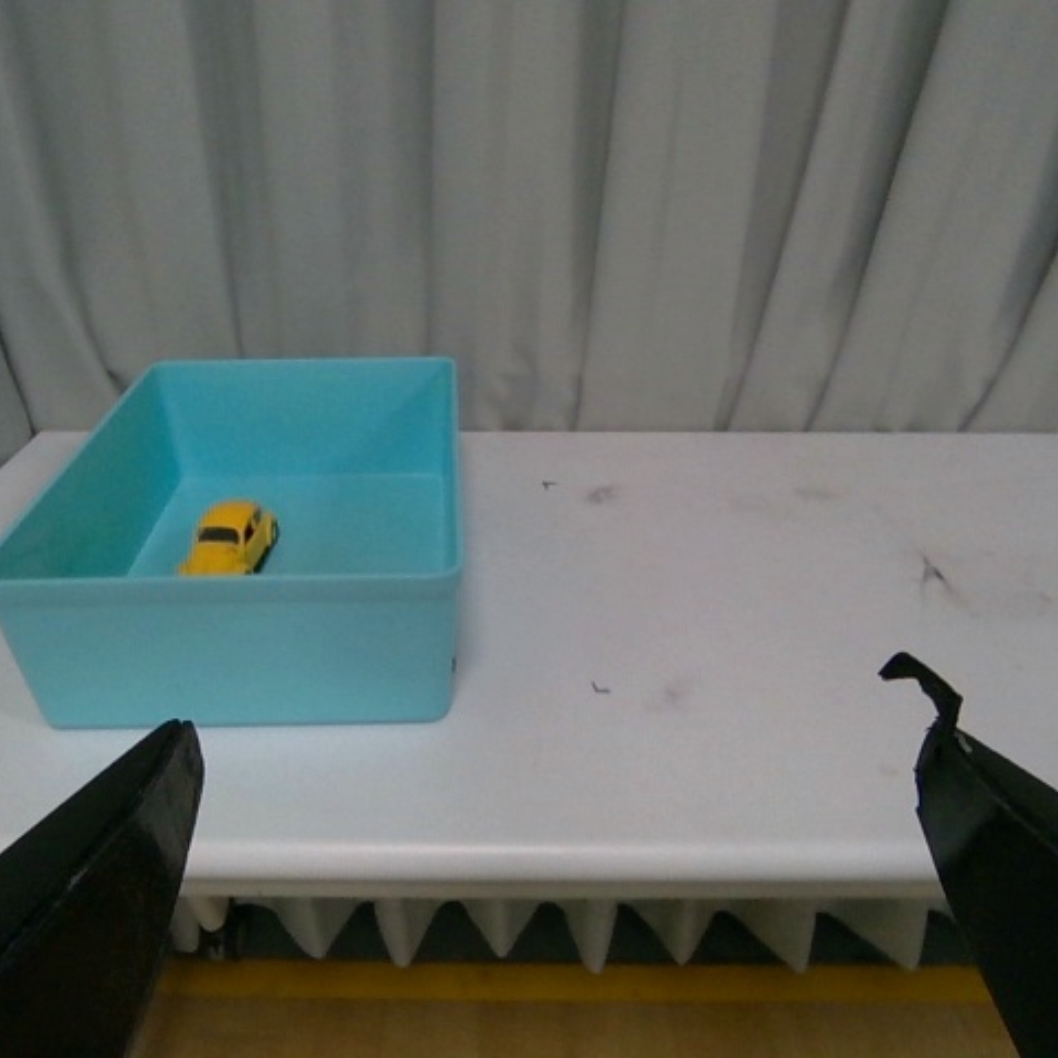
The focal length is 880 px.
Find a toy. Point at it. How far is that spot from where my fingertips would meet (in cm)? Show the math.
Where the fingertips would meet: pixel (539, 727), depth: about 10.2 cm
Toy: pixel (234, 538), depth: about 57.8 cm
Forward = object depth - fingertip depth = 57.8 - 10.2 = 47.6 cm
Right of the fingertips: about -15.8 cm
Down from the fingertips: about -2.3 cm
Straight-line distance = sqrt(forward^2 + right^2 + down^2) = sqrt(47.6^2 + (-15.8)^2 + (-2.3)^2) = 50.2 cm
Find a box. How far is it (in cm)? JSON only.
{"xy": [342, 655], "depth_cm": 45.0}
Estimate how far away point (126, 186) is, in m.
0.653
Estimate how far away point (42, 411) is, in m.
0.733
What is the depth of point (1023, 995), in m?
0.083
